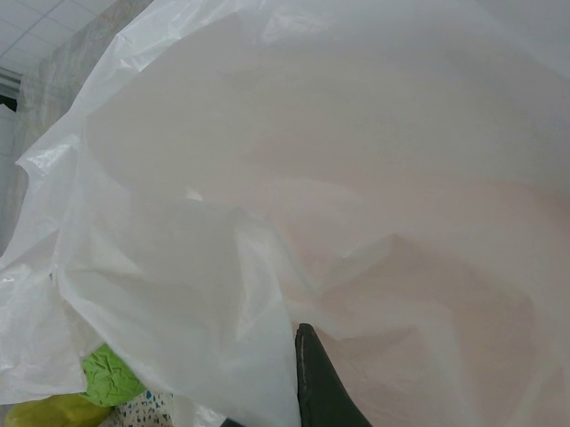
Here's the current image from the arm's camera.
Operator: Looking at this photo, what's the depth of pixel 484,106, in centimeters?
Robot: 19.3 cm.
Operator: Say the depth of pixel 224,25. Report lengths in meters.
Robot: 0.216 m.
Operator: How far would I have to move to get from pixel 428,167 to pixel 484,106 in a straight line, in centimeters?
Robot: 4.3 cm.
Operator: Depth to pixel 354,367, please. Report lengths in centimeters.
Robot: 20.5 cm.
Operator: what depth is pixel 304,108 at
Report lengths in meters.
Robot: 0.235 m.
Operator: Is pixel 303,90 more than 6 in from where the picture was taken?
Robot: Yes.
